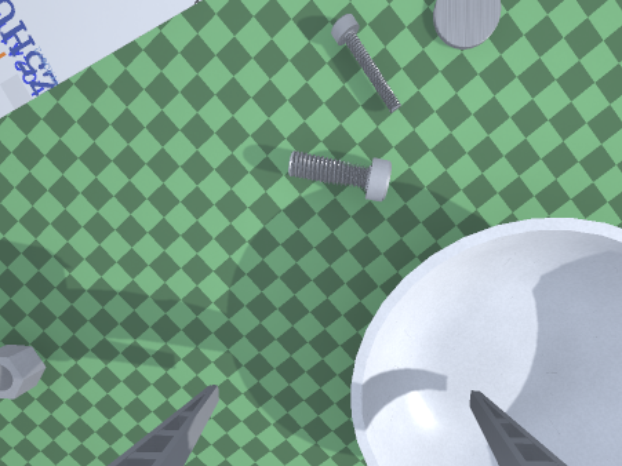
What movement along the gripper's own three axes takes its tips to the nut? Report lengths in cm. Left 11.4 cm, up 0.5 cm and forward 0.8 cm
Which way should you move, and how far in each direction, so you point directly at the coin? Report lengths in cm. Right 3.5 cm and up 11.4 cm
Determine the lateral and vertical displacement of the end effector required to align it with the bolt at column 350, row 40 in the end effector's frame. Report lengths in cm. Right 0.2 cm and up 10.8 cm
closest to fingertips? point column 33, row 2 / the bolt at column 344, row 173 The bolt at column 344, row 173
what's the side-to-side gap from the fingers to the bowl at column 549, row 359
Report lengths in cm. Right 6.8 cm
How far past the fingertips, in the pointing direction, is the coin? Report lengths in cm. ~1.0 cm
